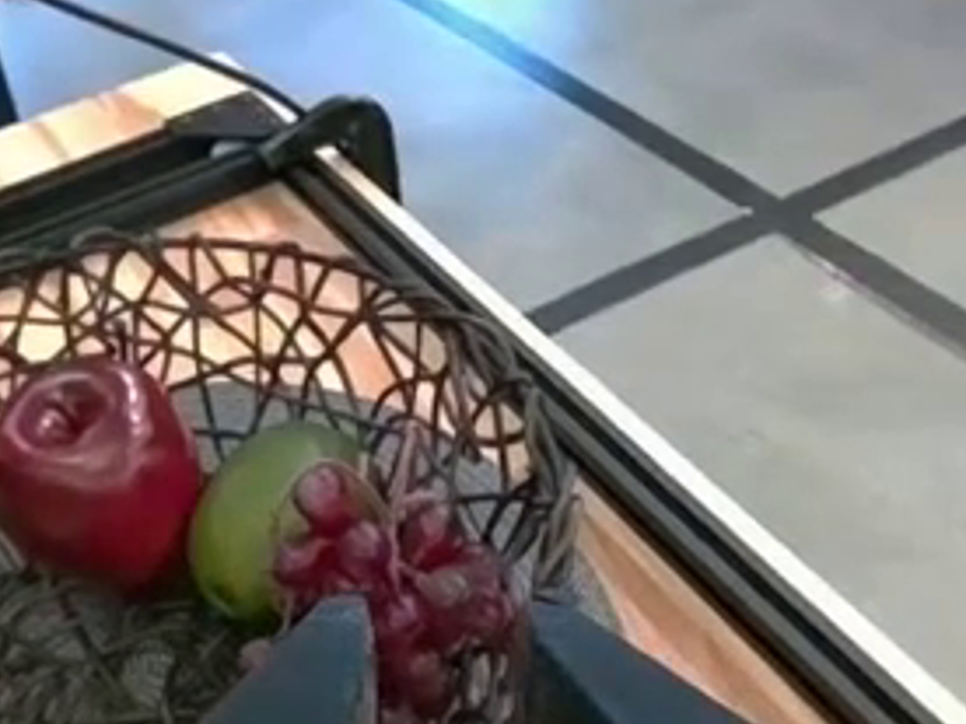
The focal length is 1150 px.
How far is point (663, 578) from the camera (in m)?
0.44
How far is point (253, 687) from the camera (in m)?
0.09
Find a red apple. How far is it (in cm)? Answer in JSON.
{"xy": [92, 473], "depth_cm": 39.9}
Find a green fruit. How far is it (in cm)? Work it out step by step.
Pixel: (264, 519)
Opposite edges: (214, 608), (305, 422)
Span in pixels = √((305 - 214)² + (608 - 422)²) = 207 px
True span ≈ 7.5 cm
Depth = focal length · true span / span in pixels = 1150 · 7.5 / 207 = 41.7 cm
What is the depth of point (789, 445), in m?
1.61
